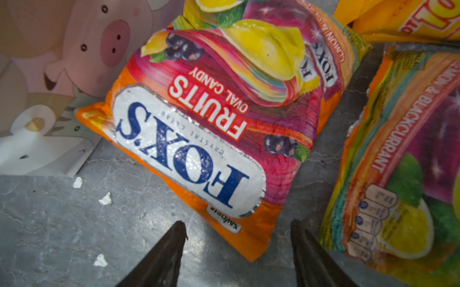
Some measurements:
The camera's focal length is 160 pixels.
1. Relative to the gripper, is the orange chip bag located at (387,20) on the left? (yes/no)
No.
2. Robot self-check: advance 10 cm in gripper direction; still short of the orange chip bag located at (387,20)? (yes/no)
No.
3. Looking through the wrist camera, do I go up or down to face the orange chip bag located at (387,20) head-on?
Up.
